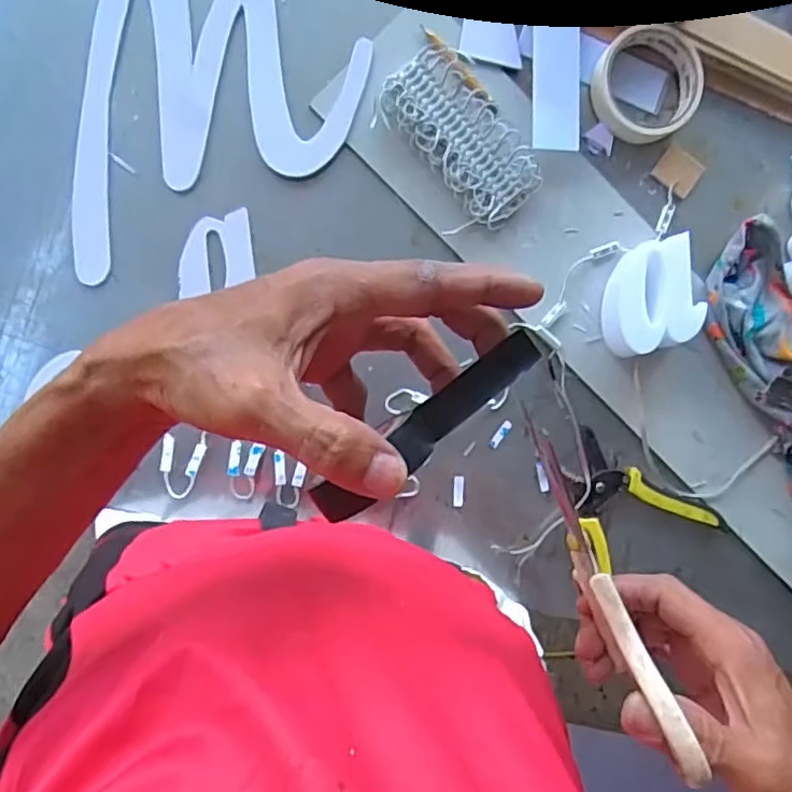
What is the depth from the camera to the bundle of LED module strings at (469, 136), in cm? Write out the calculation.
Opposite edges: (400, 67), (521, 206)
Actual span parallel to the image plane ~ 15.0 cm
Span in pixels = sqrt((521 - 400)**2 + (206 - 67)**2) = 184 px
Focal length ~ 650 px
Distance from the camera = focal length * actual span / span in pixels = 650 * 15.0 / 184 = 53.0 cm
